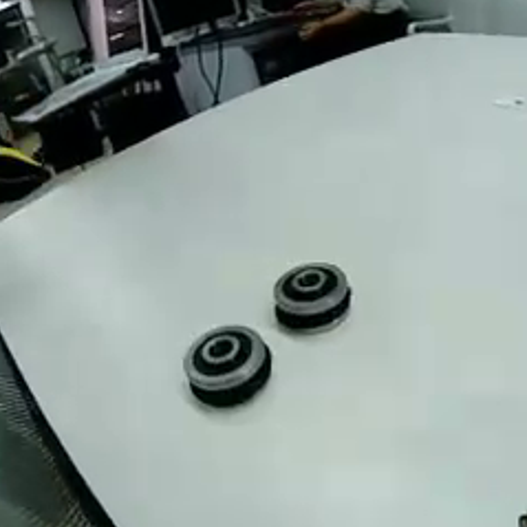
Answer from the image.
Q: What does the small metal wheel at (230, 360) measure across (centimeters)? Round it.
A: ~4 centimeters
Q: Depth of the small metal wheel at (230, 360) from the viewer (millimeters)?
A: ~228 millimeters
